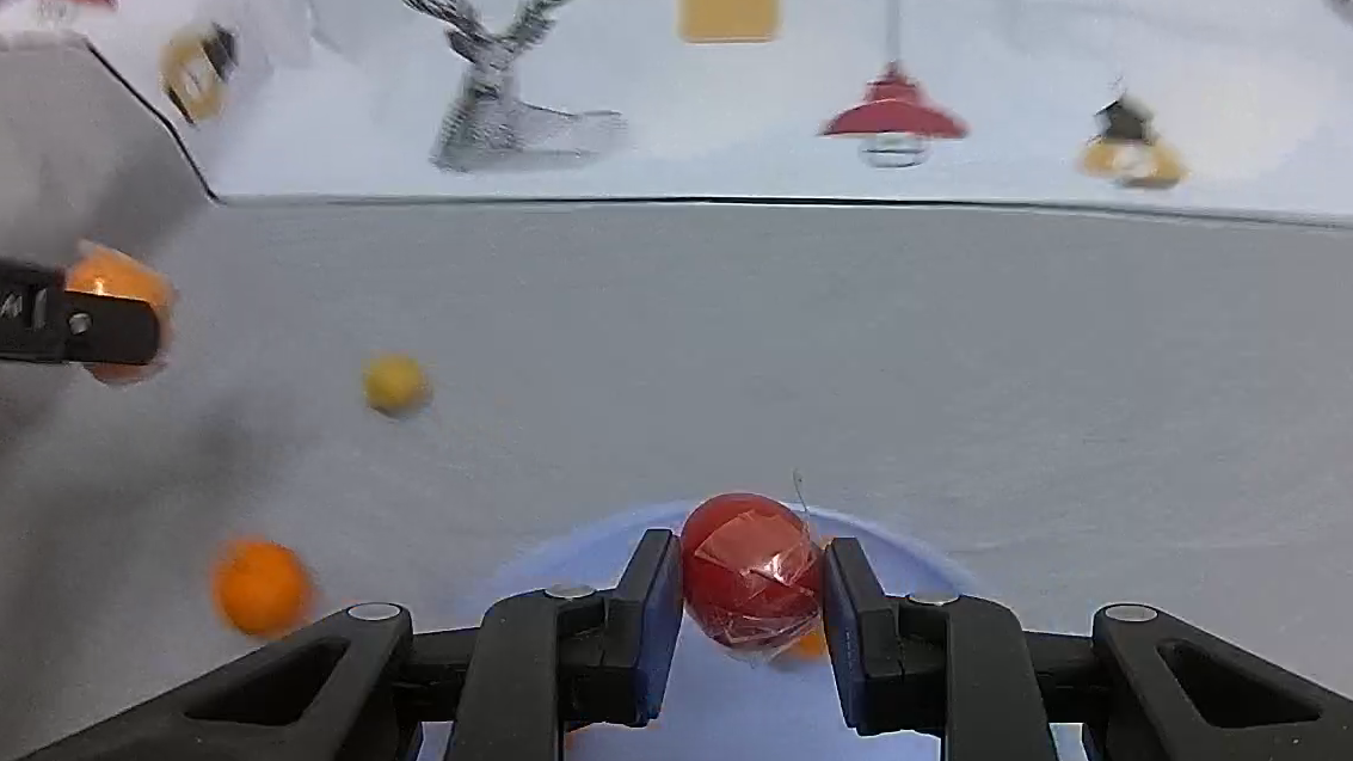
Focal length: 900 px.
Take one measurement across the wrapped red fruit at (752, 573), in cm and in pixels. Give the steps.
Actual span ≈ 2.7 cm
Edges: (752, 495), (752, 654)
Span in pixels = 654 − 495 = 159 px
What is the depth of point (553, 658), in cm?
8.5
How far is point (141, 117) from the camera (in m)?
0.429
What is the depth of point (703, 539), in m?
0.143
